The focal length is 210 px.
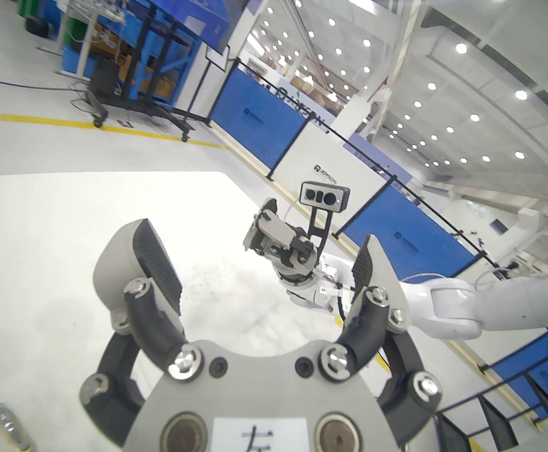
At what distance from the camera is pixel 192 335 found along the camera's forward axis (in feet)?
0.95

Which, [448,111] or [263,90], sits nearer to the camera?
[263,90]

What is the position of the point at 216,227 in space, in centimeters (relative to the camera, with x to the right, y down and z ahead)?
(-12.1, 0.2, 50.2)

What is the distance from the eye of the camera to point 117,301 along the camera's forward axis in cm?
7.8

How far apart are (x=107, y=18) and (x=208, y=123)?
1827 millimetres

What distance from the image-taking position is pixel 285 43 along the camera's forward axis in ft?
17.43

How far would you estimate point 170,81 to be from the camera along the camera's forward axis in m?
2.63

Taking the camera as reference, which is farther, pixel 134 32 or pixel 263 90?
pixel 263 90

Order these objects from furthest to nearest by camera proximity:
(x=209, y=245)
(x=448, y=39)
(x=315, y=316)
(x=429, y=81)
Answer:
(x=429, y=81) > (x=448, y=39) > (x=315, y=316) > (x=209, y=245)

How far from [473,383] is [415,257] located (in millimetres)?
1890

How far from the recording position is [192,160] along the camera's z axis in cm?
226.4

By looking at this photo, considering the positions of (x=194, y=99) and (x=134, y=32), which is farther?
(x=194, y=99)

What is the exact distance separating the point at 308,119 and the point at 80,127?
2613mm

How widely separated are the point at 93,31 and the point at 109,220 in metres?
3.08

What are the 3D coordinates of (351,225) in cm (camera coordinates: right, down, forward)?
(130.0, -1.6, 311.3)

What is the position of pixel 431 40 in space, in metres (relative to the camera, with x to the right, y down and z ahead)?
(2.839, -3.195, 3.129)

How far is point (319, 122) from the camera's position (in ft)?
9.44

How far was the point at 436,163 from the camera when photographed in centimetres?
562.2

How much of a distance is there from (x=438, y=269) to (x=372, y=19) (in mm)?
4492

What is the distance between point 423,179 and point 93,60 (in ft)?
25.01

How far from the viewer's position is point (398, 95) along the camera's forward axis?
4.90 meters

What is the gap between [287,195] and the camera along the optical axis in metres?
3.30

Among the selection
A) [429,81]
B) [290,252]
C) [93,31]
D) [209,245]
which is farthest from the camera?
[429,81]
